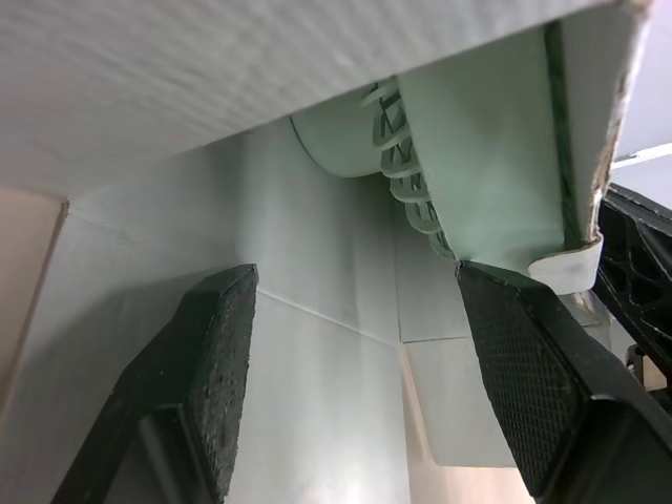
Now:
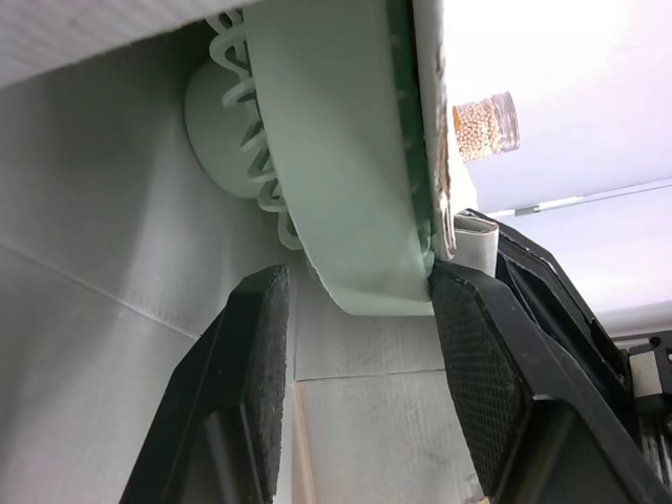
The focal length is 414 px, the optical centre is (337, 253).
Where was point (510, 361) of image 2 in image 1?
on the gripper
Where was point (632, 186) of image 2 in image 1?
out of view
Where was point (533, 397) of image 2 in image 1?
on the gripper
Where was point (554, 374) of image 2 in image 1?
on the gripper
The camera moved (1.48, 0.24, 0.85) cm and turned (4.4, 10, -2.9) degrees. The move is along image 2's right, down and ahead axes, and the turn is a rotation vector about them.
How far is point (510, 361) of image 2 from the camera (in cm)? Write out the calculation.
Match in image 1: it moves with the camera, so can't triangulate
Depth by eye ≈ 6.0 cm
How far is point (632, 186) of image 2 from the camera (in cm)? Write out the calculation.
Match in image 1: out of view, so can't triangulate
Depth by eye ≈ 87.5 cm
